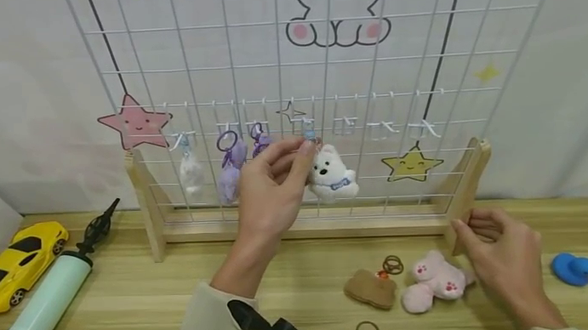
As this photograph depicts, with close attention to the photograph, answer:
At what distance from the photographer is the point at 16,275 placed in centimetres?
55.6

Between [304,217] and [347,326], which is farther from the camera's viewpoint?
[304,217]

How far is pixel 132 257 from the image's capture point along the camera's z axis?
0.63 meters

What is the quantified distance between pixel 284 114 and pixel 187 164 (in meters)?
0.14

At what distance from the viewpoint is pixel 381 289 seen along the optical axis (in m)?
0.57

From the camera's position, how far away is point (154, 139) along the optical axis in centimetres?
60.3

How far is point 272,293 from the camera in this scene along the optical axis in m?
0.58

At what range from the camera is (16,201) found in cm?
65.7

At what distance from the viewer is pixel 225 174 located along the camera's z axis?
49.7 centimetres

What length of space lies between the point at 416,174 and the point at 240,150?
11.54 inches

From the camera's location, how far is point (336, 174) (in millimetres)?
465

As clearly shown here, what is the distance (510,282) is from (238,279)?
0.33 m

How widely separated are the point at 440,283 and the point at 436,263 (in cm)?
3.3

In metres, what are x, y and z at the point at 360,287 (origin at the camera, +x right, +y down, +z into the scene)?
(0.090, 0.187, 0.571)

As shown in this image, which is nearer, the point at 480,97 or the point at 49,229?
the point at 480,97

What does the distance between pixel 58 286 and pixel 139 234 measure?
15.8cm

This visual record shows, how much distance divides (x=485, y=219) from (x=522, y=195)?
0.18 m

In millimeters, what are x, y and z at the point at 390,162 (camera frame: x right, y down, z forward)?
(144, -4, 646)

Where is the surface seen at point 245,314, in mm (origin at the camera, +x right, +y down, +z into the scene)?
(-46, 158, 387)

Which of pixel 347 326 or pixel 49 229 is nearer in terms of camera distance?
pixel 347 326

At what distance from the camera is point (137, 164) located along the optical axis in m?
0.55
